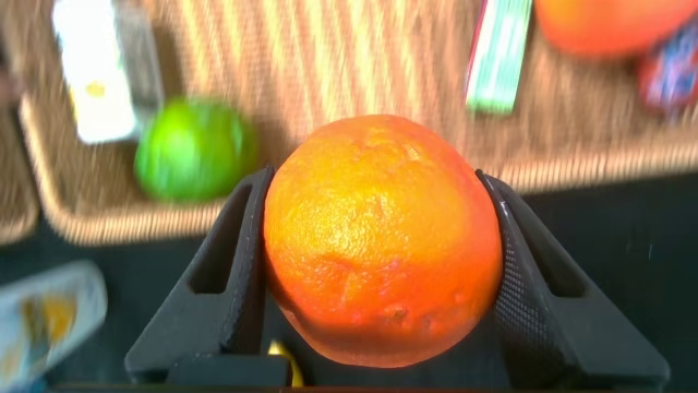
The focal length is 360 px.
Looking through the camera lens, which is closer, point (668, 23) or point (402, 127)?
point (402, 127)

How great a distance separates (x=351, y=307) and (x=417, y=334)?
0.057ft

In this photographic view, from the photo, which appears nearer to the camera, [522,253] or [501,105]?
[522,253]

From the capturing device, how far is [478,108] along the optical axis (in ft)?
0.761

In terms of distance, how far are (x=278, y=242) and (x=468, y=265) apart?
0.148 feet

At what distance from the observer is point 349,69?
0.784 feet

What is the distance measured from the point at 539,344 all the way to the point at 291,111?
0.211 m

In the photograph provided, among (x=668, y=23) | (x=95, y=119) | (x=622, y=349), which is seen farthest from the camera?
(x=95, y=119)

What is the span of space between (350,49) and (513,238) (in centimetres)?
18.8

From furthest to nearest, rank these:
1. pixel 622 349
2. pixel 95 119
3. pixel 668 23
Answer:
pixel 95 119 → pixel 668 23 → pixel 622 349

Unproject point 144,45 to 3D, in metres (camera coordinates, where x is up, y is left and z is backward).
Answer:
(0.103, 0.135, -0.234)

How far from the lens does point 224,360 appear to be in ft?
0.209

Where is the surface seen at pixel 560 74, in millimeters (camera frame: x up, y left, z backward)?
(80, -136, -223)

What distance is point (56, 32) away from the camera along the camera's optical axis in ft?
0.707

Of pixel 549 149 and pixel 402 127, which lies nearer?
pixel 402 127

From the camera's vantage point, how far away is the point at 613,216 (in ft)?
0.754

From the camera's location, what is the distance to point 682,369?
0.230 meters

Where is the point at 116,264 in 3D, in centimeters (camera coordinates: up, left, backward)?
(-5.3, 18.8, -28.7)

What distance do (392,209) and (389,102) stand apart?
176mm

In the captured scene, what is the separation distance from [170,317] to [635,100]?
0.906 ft

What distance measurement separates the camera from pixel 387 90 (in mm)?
238

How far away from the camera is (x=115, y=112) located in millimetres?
218

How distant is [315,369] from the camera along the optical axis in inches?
11.04
